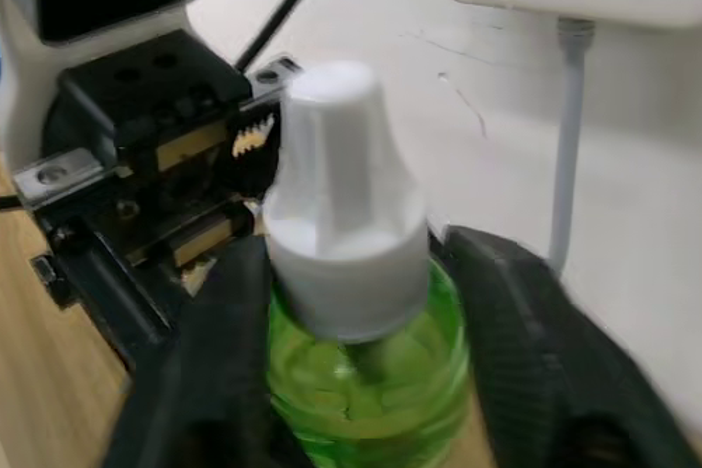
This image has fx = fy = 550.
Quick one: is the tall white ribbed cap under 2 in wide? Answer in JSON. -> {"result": true}
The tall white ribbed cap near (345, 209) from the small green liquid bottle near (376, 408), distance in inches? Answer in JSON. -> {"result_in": 1.4}
